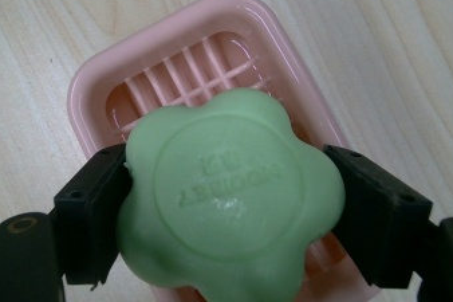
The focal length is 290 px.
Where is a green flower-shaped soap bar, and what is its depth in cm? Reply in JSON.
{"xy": [233, 202], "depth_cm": 6.7}
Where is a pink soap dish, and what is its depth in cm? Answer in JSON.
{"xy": [217, 48], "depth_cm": 10.8}
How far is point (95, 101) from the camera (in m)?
0.10
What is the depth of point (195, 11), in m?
0.10
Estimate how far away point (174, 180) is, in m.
0.07
